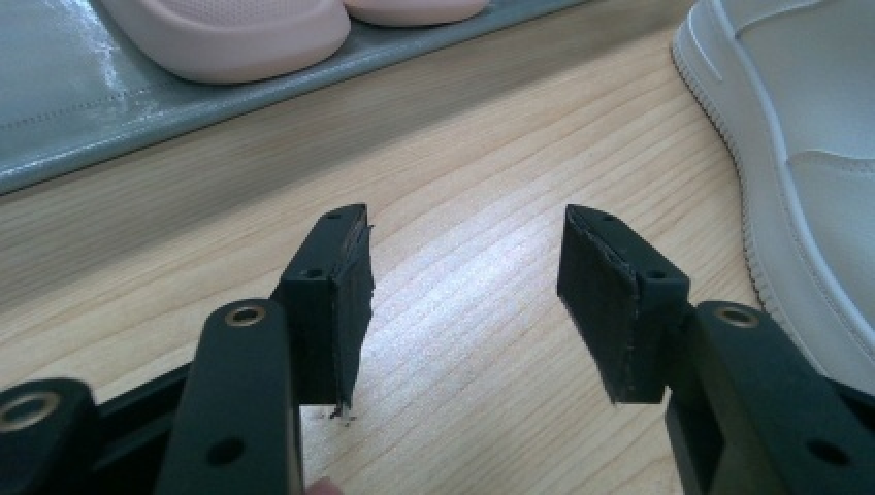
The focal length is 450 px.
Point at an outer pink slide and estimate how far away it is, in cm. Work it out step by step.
Pixel: (223, 42)
Endpoints: (135, 41), (341, 41)
Span in pixels = 341 − 135 = 206 px
Physical span ≈ 8.0 cm
Distance from the camera = focal length × physical span ÷ span in pixels = 450 × 8.0 ÷ 206 = 17.5 cm
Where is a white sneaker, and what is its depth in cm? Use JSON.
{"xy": [772, 56], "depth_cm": 20.0}
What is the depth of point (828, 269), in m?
0.156
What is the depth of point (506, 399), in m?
0.142
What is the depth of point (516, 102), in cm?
22.2
